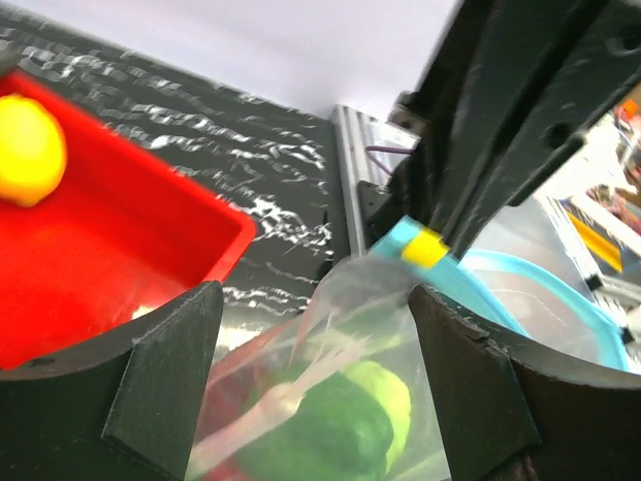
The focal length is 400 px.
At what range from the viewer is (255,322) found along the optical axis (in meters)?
0.410

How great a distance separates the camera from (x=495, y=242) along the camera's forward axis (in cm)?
70.9

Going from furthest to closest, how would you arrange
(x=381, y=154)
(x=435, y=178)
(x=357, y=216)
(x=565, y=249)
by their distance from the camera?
(x=565, y=249), (x=381, y=154), (x=357, y=216), (x=435, y=178)

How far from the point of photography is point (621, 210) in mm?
2956

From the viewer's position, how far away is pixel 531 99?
0.137 m

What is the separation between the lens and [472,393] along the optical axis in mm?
89

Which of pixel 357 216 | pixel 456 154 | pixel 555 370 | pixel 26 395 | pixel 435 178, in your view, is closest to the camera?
pixel 26 395

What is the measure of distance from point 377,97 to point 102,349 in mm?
754

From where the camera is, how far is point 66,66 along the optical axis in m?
0.514

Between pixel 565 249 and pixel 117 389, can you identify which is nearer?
pixel 117 389

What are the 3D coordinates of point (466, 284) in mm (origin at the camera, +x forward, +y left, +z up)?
(147, -53, -16)

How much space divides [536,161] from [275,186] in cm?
43.2

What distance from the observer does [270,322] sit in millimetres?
417

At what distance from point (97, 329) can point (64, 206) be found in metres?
0.135

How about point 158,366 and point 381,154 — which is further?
point 381,154

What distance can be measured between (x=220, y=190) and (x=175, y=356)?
415 mm

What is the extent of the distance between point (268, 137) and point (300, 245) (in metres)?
0.199

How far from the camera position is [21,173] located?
0.343 metres

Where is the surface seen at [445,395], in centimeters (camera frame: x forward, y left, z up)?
(10.6, -3.3, -4.1)

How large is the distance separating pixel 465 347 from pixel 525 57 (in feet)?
0.314

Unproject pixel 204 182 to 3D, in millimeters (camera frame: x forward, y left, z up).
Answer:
(496, 142, 72)

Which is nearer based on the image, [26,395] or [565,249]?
[26,395]

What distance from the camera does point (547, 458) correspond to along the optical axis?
0.203 ft
